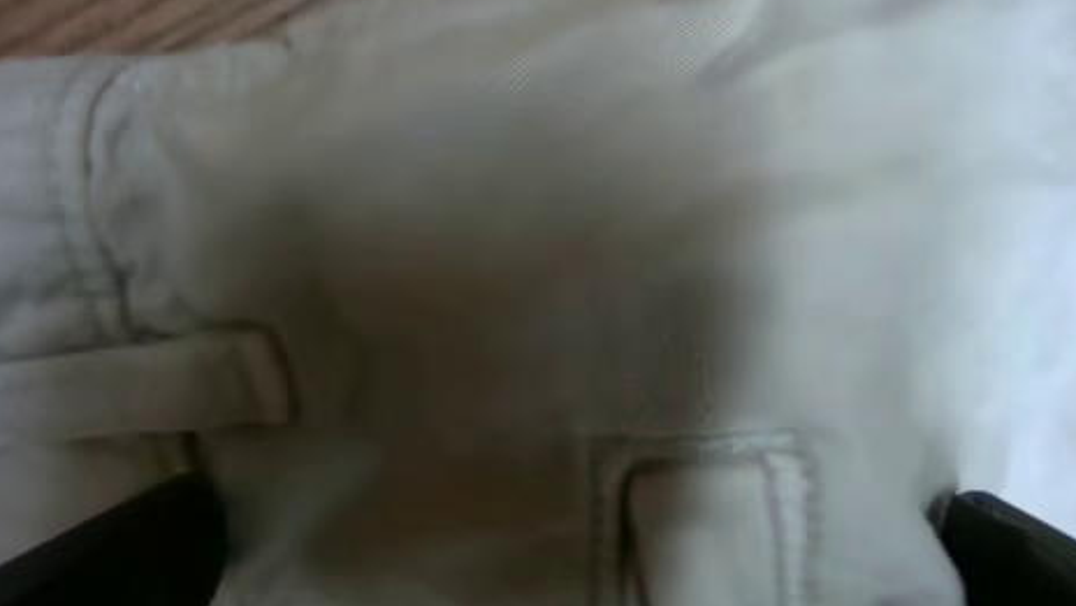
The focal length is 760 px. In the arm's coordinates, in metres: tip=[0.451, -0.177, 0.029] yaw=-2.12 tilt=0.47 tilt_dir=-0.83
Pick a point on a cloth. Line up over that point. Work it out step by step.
Cloth: at (740, 177)
Where the gripper would land: (554, 447)
Error right in the picture ≈ 0.025 m
Error up in the picture ≈ 0.046 m
Picture right, in the arm's axes = (cos(yaw), sin(yaw)) = (cos(-2.12), sin(-2.12)) = (-0.522, -0.853)
Picture up, in the arm's axes = (-sin(yaw), cos(yaw)) = (0.853, -0.522)
Move = error right × picture right + error up × picture up = 0.025 × (-0.522, -0.853) + 0.046 × (0.853, -0.522) = (0.026, -0.045) m
Target = tip + move = (0.451, -0.177) + (0.026, -0.045) = (0.477, -0.222) m
Length of the move = √(0.026² + (-0.045)²) = 0.052 m
Lined up before the move (within 0.02 m)? 0.052 ≥ 0.02, so no
